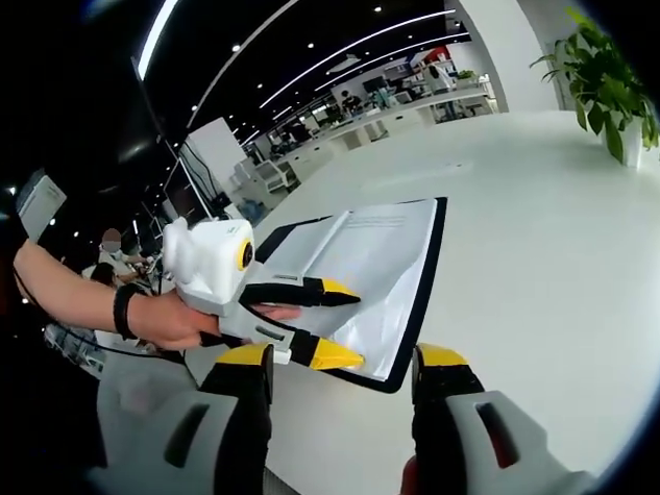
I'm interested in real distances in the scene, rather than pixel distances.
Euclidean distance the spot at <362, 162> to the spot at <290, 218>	365 mm
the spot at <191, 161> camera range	3811 mm
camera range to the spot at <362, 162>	794 mm
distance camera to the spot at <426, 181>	417 mm
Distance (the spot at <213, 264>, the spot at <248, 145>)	5654 mm
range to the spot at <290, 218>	665 mm
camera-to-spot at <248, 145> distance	4798 mm
